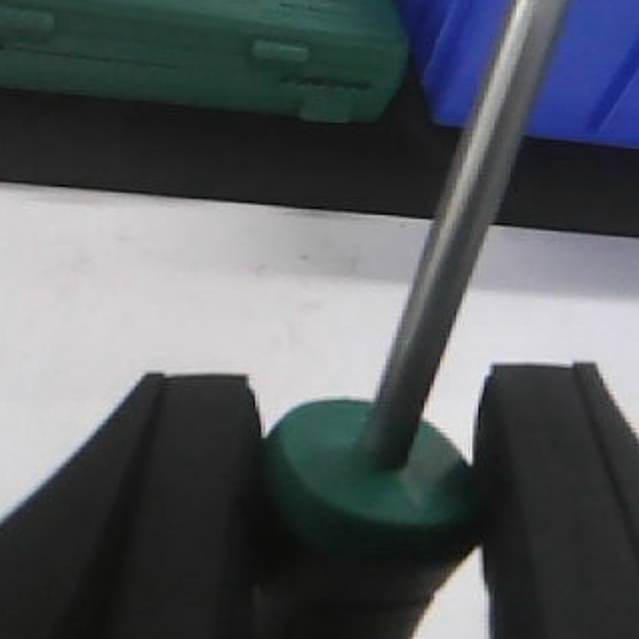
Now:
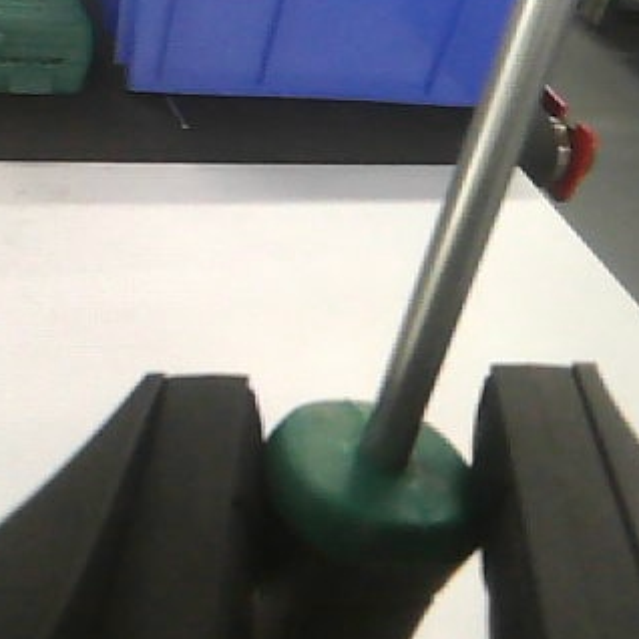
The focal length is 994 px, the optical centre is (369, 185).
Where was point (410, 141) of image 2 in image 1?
out of view
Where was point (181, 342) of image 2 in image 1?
hidden
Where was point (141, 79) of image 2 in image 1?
[452, 110]
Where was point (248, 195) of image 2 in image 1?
[568, 280]
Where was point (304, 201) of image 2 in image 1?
[636, 296]
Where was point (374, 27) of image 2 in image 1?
out of view
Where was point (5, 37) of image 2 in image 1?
[308, 53]
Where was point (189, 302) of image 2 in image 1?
hidden
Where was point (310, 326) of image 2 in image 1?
out of view
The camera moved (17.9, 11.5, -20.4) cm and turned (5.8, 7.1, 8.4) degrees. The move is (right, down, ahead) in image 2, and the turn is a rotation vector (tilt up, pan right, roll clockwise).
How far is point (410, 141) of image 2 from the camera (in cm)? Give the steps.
Match in image 1: out of view, so can't triangulate
Estimated depth ≈ 104.8 cm
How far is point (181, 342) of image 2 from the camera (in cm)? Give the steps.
Match in image 1: hidden, so can't triangulate
Estimated depth ≈ 73.8 cm
